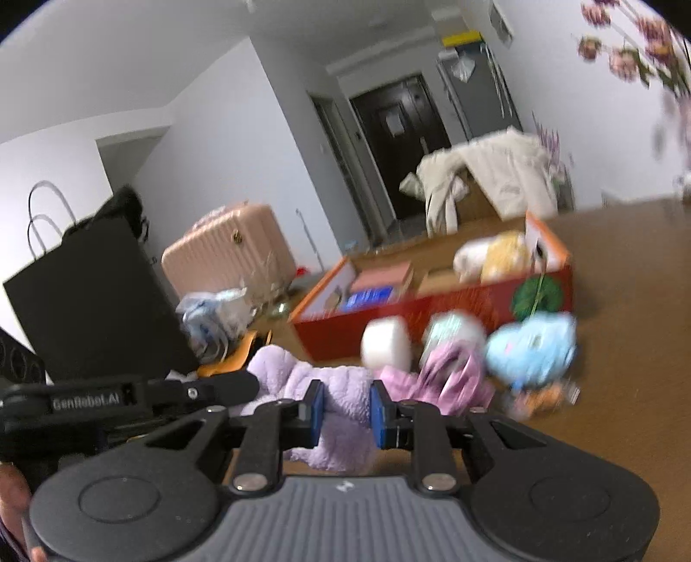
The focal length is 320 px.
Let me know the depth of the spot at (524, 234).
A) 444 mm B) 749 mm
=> A
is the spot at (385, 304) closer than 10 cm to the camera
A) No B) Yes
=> A
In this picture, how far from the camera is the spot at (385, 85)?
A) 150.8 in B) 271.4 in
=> A
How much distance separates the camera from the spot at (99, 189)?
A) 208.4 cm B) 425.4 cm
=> A
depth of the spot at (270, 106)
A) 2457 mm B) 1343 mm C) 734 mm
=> A
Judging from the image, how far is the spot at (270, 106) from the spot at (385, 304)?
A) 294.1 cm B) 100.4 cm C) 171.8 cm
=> A
